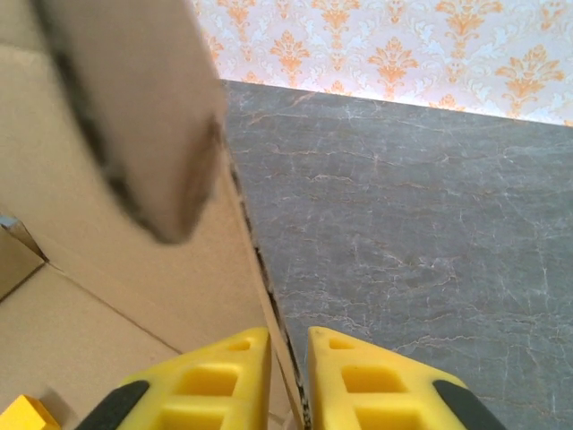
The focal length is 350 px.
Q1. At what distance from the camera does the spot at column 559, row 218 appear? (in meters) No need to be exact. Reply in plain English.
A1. The distance between the lens and the spot at column 559, row 218 is 0.28 meters.

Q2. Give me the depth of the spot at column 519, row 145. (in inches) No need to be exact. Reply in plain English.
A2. The z-distance from the camera to the spot at column 519, row 145 is 14 inches.

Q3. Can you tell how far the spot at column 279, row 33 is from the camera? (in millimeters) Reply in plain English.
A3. Relative to the camera, the spot at column 279, row 33 sits at a depth of 464 millimeters.

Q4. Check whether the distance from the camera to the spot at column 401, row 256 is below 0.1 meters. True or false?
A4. False.

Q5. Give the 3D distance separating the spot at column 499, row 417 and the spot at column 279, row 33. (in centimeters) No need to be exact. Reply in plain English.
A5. A straight line from the spot at column 499, row 417 to the spot at column 279, row 33 would be 46 centimeters long.

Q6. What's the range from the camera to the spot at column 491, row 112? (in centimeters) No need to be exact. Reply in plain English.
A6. The spot at column 491, row 112 appears at a camera distance of 40 centimeters.

